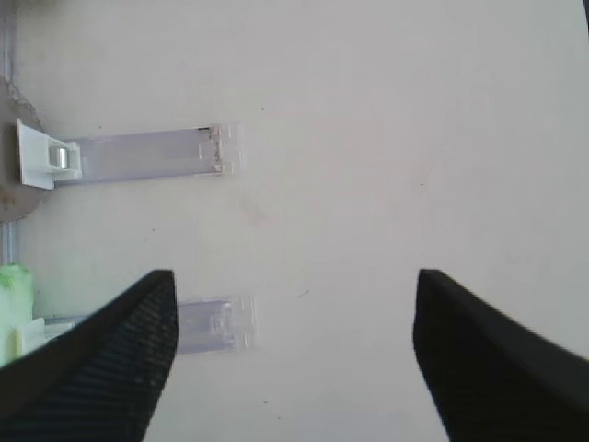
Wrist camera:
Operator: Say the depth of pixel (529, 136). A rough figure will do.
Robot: 34 cm
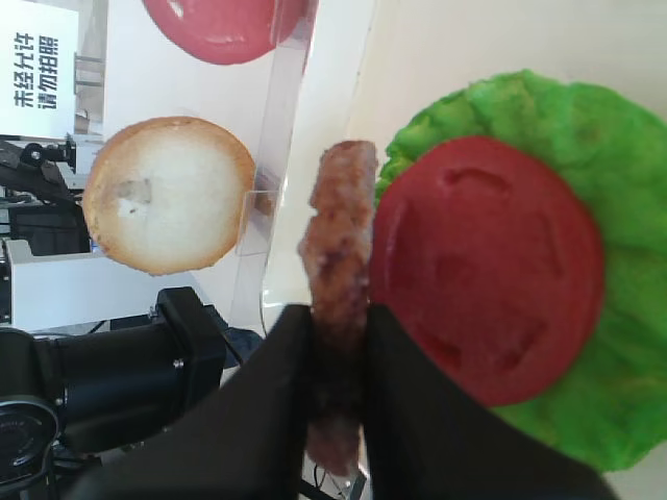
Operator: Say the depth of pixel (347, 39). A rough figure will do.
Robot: 23 cm
